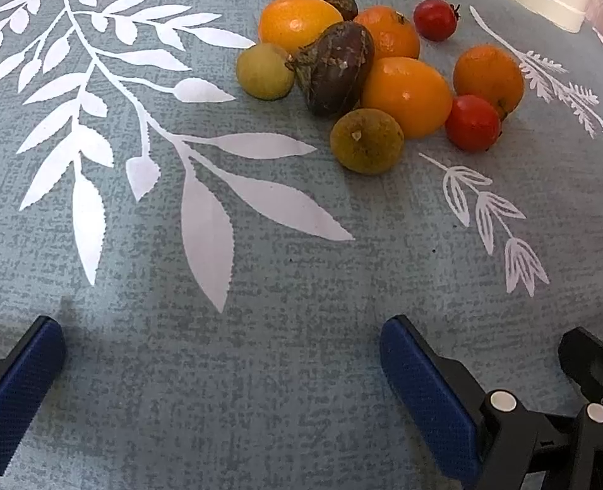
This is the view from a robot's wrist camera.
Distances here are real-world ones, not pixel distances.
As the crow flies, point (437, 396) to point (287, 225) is 7.7 cm.
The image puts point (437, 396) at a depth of 8.3 cm.
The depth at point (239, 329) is 11.4 cm.
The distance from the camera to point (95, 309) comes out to 10.8 cm.
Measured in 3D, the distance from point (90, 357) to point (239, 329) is 4.6 cm.
